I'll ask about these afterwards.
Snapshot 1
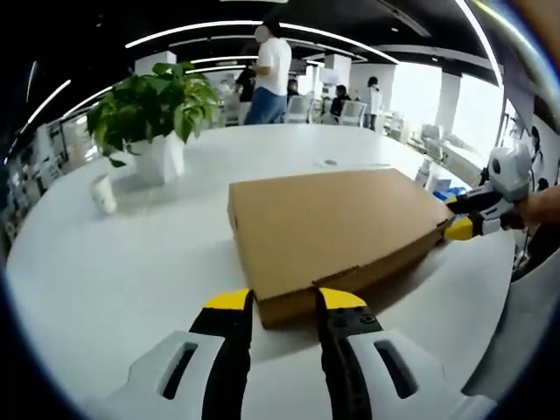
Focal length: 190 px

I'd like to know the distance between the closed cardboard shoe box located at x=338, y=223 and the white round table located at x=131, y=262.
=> around 304 millimetres
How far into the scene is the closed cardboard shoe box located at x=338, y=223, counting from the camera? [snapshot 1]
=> around 169 millimetres
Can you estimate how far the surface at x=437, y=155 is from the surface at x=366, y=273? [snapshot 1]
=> around 3912 millimetres
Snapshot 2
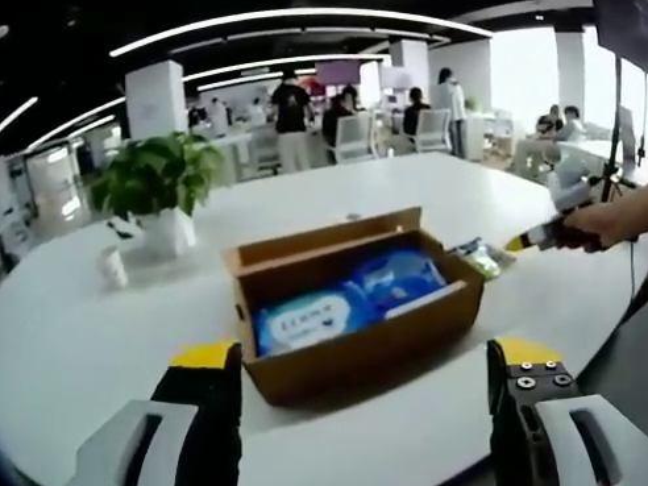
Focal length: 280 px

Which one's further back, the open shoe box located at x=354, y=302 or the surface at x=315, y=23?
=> the surface at x=315, y=23
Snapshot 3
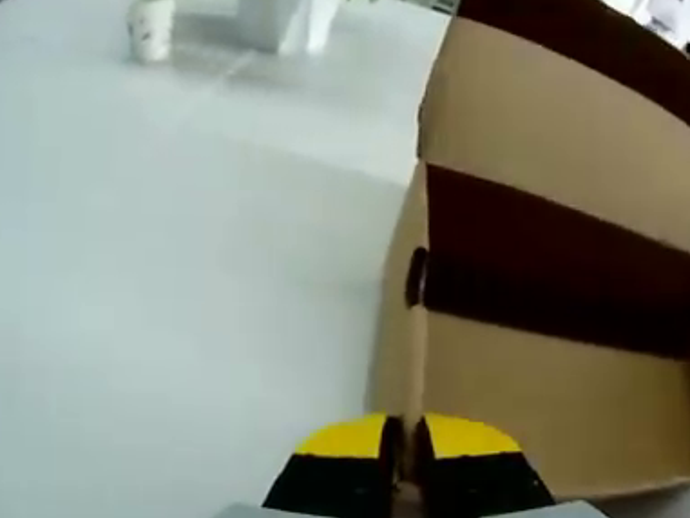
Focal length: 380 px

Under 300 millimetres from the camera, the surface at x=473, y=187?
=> yes
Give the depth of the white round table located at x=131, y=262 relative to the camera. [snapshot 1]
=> around 208 millimetres
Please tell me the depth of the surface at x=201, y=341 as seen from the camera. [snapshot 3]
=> around 204 millimetres
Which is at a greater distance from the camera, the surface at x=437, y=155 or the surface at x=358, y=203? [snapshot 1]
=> the surface at x=437, y=155
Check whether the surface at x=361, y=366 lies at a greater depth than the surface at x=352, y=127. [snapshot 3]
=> no
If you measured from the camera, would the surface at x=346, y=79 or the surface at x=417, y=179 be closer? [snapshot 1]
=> the surface at x=417, y=179
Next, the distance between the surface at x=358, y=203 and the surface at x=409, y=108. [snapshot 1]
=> around 5739 millimetres
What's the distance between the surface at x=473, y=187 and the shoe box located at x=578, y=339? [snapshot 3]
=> around 139 millimetres
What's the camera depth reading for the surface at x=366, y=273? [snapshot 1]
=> around 148 millimetres
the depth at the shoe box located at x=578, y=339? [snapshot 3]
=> around 229 millimetres
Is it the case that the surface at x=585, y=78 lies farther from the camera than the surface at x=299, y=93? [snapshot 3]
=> no
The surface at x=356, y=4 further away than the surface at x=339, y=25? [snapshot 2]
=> no
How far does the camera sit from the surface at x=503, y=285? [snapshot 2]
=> around 394 millimetres
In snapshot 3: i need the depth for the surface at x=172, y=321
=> around 208 millimetres
